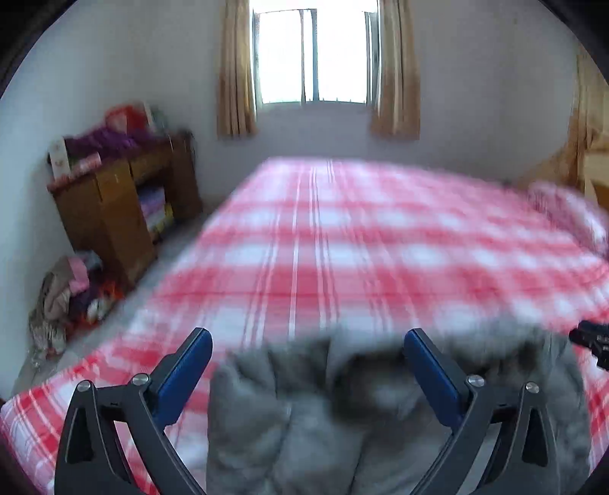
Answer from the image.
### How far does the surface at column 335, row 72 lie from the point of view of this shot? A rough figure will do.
Approximately 155 centimeters.

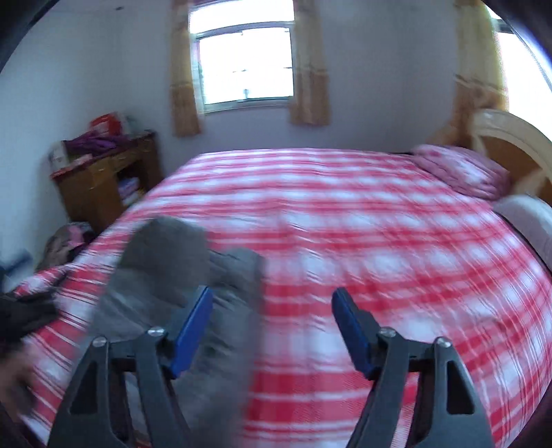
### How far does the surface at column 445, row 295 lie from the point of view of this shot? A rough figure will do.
Approximately 34 centimeters.

